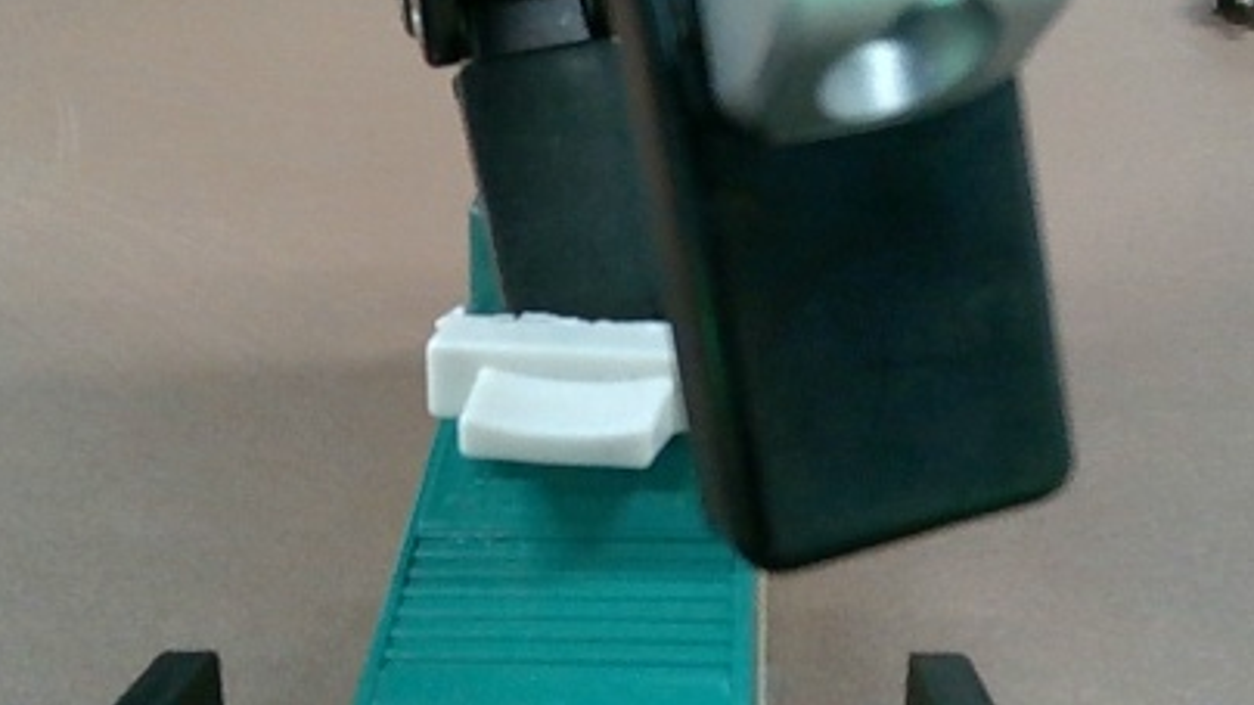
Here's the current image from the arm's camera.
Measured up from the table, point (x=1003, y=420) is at 72 mm.
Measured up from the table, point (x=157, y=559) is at 0 mm.
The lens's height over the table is 137 mm.
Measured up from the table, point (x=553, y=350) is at 47 mm.
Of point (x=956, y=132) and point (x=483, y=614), point (x=956, y=132) is higher.
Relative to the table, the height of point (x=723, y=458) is 72 mm.
